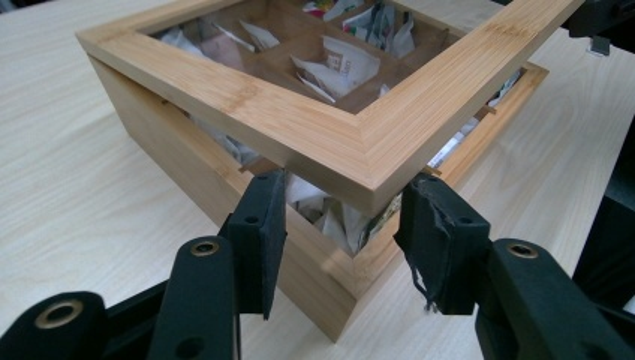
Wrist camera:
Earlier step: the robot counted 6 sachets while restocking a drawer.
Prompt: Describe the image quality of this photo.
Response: The photo is fairly clear and evenly lit, though slightly soft and grainy.

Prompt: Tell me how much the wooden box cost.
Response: Can't tell from the photo.

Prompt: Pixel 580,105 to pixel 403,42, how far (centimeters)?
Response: About 22.4 cm apart.

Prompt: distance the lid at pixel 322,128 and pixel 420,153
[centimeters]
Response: Somewhere around 2.9 cm.

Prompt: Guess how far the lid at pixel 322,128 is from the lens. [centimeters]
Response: About 9.9 cm.

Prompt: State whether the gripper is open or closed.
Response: It is open.

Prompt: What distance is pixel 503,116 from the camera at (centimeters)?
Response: 19.9 cm, roughly.

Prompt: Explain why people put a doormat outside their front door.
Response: People use a doormat to wipe dirt and moisture off their shoes before going inside.

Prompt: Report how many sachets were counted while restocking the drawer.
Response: 6 sachets were counted while restocking the drawer.

